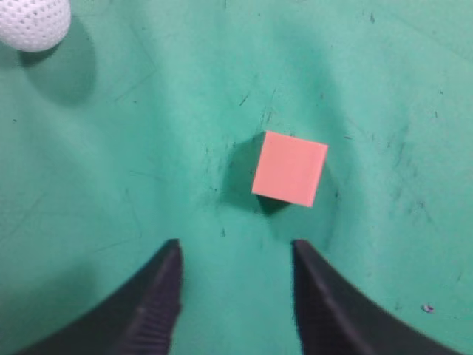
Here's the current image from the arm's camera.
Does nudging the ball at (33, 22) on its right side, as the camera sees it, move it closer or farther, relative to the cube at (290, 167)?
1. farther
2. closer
1
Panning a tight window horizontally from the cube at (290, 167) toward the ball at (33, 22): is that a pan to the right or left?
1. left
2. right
1
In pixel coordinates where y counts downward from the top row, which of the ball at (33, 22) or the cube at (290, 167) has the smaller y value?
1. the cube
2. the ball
2
